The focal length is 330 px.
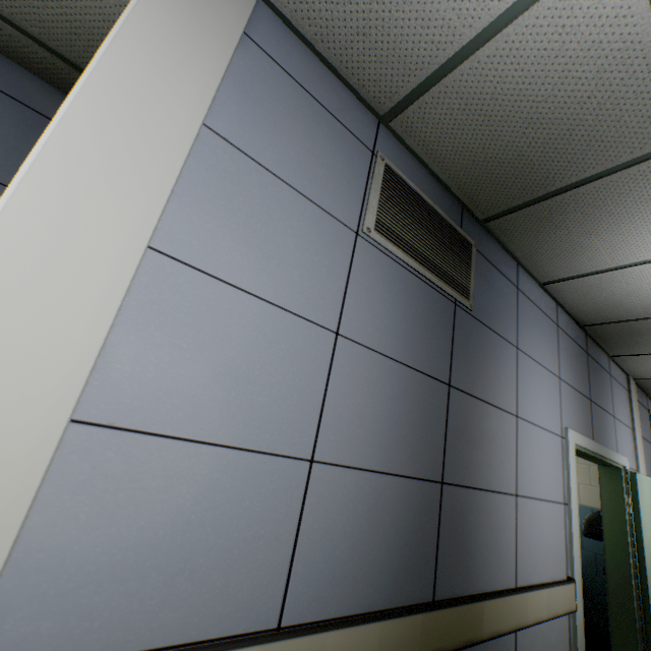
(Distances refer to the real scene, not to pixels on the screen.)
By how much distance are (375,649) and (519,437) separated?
5.14ft

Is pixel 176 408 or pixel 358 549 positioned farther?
pixel 358 549

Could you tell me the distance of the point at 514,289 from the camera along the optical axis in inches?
97.5

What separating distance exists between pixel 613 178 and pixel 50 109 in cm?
316

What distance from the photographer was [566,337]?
3.06 metres

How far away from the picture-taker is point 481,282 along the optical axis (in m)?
2.16

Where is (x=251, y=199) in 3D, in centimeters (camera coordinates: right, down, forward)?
(-26, -45, 116)

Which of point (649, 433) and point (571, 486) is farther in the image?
point (649, 433)

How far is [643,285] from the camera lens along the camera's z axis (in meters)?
2.51

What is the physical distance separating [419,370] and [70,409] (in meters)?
1.37

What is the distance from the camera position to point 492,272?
229 cm

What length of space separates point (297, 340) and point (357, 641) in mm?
1048

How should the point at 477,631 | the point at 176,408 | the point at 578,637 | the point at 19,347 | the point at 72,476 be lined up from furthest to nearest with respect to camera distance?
the point at 578,637
the point at 477,631
the point at 176,408
the point at 72,476
the point at 19,347

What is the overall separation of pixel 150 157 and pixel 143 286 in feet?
1.23

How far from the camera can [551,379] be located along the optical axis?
2.68m

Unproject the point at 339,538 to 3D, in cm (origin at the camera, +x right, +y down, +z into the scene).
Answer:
(5, 78, 119)

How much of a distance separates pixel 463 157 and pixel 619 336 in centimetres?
293

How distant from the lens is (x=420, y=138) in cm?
174

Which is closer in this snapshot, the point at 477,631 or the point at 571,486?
the point at 477,631

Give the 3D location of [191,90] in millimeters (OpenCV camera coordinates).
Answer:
(-430, -757, 1046)

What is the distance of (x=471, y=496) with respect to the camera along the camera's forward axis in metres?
1.74

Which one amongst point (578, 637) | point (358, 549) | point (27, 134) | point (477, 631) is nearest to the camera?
point (358, 549)

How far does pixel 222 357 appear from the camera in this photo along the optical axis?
1.02 meters
